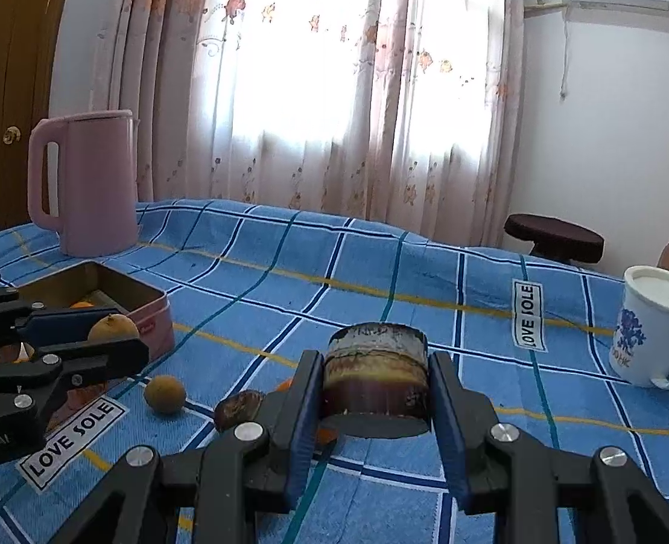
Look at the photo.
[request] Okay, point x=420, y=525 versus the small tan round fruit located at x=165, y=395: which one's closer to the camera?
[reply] point x=420, y=525
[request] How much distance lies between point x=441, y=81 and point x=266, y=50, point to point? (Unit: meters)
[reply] 0.992 meters
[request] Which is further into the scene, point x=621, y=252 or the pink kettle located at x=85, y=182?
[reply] point x=621, y=252
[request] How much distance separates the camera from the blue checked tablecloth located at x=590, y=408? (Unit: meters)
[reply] 0.232 meters
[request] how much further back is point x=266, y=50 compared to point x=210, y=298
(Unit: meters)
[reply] 0.718 meters
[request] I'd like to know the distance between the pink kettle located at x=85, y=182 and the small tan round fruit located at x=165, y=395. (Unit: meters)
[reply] 0.398 meters
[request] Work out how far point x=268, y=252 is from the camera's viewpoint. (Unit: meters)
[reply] 0.478 meters
